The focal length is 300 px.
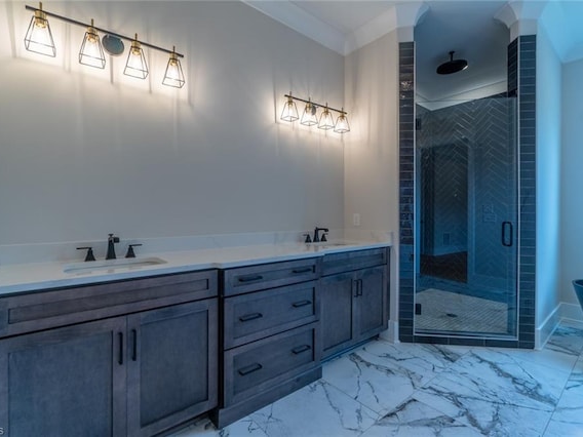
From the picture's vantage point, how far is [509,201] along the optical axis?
2.61 meters

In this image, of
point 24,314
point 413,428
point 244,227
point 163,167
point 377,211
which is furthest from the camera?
point 377,211

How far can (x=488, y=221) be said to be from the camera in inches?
107

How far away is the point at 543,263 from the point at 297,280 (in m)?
2.36

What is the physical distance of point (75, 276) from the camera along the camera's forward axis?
1.22m

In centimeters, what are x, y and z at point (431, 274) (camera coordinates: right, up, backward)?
(131, -52, -279)

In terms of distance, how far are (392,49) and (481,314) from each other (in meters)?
2.57

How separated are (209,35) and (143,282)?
6.14 ft

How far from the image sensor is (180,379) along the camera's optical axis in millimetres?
1486

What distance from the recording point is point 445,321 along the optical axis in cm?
277

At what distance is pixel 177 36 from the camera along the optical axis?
2.06m

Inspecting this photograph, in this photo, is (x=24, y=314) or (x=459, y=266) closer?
(x=24, y=314)

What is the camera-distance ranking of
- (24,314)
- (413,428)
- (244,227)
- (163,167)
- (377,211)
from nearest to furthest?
(24,314) → (413,428) → (163,167) → (244,227) → (377,211)

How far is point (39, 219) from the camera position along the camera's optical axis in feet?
5.25

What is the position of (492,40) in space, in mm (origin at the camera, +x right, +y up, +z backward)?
(2109, 1874, -3147)

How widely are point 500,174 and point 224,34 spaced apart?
262 centimetres

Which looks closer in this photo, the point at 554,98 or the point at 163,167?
the point at 163,167

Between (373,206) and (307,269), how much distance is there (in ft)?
4.01

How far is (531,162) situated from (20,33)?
364cm

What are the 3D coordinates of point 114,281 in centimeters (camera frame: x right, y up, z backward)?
(-78, -28, -130)

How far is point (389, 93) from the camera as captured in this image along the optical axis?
9.07 feet

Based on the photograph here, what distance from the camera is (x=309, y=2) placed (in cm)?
261

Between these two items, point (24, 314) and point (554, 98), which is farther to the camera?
point (554, 98)
